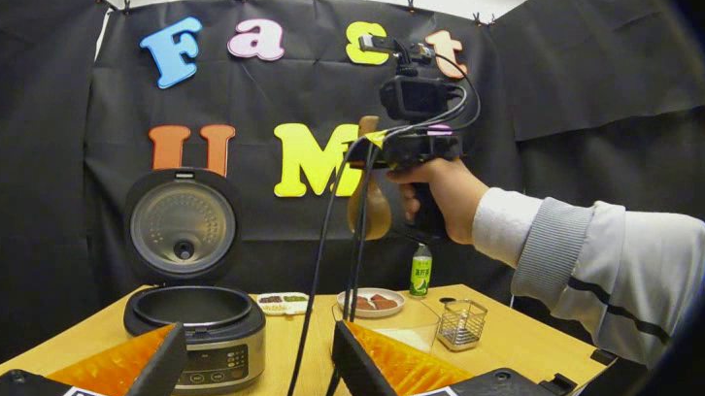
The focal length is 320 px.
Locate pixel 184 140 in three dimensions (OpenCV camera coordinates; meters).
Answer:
(-0.591, -0.240, 0.972)

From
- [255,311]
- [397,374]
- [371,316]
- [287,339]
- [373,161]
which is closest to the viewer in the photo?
[397,374]

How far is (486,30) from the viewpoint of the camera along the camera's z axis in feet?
4.320

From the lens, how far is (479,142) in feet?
4.116

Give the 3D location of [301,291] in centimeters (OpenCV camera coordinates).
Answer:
(-17.0, 38.4, 105.7)

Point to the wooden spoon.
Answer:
(372,208)

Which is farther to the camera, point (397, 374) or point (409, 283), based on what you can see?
point (409, 283)

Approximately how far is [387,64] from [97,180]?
4.150 ft

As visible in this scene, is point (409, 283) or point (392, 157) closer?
point (392, 157)

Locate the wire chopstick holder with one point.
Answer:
(462,323)

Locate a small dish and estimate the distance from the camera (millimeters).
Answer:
[283,301], 824 millimeters

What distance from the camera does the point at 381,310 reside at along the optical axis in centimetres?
79.2

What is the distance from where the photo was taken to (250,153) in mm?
1043

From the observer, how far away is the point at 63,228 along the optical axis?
2.279ft

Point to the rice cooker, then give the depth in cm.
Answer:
[210, 331], 34.8 cm

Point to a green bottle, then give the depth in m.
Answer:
(421, 271), 0.915 m

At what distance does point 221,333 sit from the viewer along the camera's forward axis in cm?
34.9

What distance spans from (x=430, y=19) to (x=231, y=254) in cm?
147.5

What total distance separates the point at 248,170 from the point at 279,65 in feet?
1.596

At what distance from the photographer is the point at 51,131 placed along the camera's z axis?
25.09 inches

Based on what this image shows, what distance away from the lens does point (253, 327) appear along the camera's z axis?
383 mm

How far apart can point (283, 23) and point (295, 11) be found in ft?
0.319
